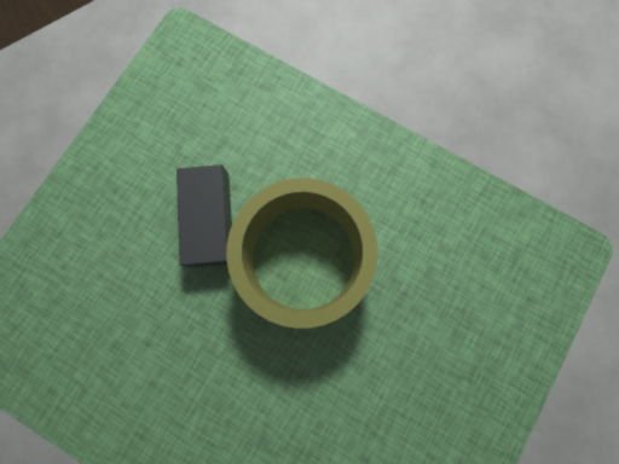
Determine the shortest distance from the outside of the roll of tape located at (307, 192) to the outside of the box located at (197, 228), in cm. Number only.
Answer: 0.5
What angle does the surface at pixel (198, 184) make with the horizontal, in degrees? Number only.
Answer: 0
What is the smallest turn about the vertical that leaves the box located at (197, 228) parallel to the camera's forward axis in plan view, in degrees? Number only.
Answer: 5
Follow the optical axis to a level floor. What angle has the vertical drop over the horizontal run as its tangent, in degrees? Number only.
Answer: 81
